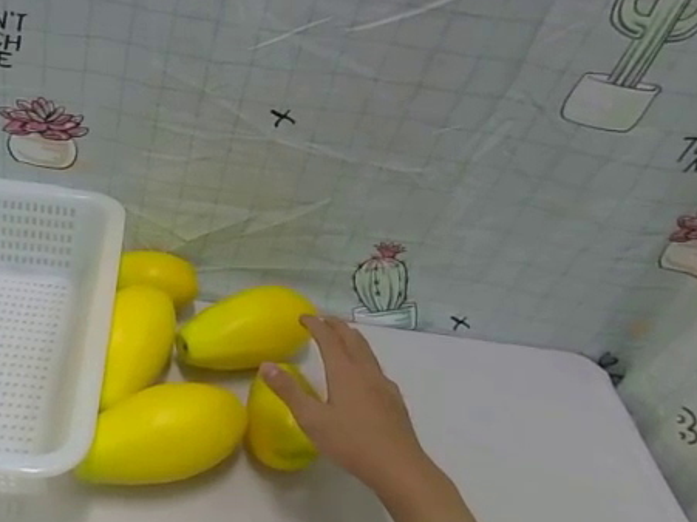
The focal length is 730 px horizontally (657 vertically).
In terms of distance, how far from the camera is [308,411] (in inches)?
19.98

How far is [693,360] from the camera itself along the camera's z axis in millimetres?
781

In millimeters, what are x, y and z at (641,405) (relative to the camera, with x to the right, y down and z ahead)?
(279, 158, 817)

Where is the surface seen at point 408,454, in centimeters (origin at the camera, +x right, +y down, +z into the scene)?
(3.7, 13.8, 49.4)

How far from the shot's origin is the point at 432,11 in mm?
598

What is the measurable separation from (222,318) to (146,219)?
13.8cm

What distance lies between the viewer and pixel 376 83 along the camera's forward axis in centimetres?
63.5

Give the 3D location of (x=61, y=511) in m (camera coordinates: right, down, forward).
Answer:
(-0.209, 0.209, 0.509)

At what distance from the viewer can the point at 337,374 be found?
529mm

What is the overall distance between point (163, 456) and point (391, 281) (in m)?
0.33

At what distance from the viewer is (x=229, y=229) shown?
0.71 meters

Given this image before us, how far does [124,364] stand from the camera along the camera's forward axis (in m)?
0.58

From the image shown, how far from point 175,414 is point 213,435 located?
3.7cm

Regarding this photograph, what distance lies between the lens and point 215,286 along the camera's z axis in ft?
2.51

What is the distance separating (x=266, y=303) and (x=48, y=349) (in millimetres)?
207

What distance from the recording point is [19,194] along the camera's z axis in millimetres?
666

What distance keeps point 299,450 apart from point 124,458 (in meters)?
0.14

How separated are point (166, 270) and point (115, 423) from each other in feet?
0.66
